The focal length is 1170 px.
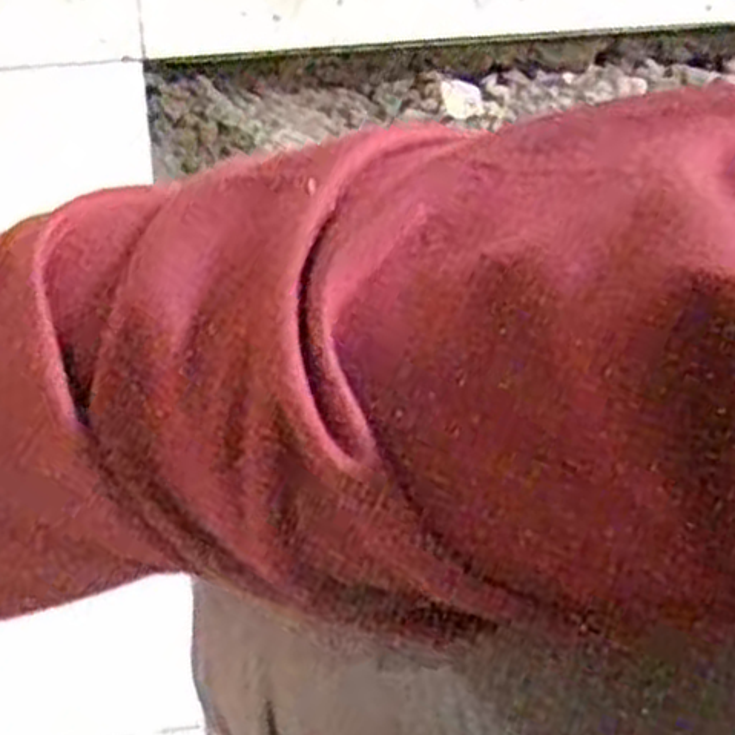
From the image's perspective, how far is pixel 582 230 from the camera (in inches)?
7.56

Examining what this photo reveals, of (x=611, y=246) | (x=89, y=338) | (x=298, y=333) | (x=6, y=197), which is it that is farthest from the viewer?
(x=6, y=197)

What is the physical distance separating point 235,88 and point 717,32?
16.43 inches

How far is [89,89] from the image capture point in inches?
34.13

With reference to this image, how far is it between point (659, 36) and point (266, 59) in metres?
0.341

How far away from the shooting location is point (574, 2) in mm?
1005

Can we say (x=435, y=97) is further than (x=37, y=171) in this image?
Yes

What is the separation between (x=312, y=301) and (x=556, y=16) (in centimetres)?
86.3

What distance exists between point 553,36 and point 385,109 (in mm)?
153

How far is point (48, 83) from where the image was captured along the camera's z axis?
86.7cm

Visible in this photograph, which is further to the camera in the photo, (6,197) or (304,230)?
(6,197)

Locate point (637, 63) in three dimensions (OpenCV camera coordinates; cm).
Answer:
(23.2, -26.1, 100.0)

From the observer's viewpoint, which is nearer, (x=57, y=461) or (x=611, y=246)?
(x=611, y=246)

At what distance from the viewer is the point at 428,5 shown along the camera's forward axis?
0.970 meters

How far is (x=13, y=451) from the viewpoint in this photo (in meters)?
0.242

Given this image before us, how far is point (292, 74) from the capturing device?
3.074ft

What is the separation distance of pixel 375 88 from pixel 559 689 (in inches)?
30.35

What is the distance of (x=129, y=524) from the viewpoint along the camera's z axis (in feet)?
0.780

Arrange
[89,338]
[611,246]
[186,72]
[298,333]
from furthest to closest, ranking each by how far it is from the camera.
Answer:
[186,72] > [89,338] > [298,333] > [611,246]

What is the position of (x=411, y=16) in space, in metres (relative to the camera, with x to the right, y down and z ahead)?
(0.038, -0.296, 0.964)

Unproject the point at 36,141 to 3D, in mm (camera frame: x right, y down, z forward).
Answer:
(-245, -166, 841)

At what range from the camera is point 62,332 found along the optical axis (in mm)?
236
